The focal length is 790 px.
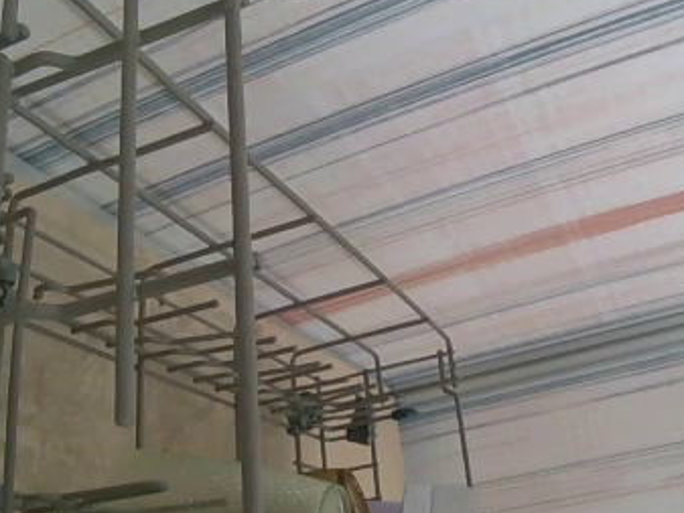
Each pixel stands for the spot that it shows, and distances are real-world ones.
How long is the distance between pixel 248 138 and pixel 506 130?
0.185 meters

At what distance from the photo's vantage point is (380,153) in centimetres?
58.7

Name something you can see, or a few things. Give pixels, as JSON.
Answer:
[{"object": "dish rack", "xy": [120, 232]}]

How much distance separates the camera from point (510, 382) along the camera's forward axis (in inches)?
39.75

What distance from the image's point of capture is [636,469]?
3.003ft

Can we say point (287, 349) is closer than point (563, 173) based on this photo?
No

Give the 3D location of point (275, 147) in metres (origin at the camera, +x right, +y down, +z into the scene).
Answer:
(-0.046, -0.076, 0.565)

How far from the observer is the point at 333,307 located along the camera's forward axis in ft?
2.691

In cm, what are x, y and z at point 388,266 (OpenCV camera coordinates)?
(4.5, 1.0, 75.1)

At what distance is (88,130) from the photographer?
1.707ft

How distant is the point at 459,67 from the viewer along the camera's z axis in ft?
1.682

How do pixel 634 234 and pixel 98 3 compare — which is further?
pixel 634 234

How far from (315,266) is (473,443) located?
0.415m

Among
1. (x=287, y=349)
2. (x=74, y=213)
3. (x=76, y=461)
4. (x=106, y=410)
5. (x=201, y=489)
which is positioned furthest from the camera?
(x=287, y=349)

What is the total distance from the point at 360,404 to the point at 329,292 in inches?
5.01

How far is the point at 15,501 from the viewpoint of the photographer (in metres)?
0.389

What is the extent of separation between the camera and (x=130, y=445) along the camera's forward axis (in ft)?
1.678

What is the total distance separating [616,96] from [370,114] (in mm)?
175
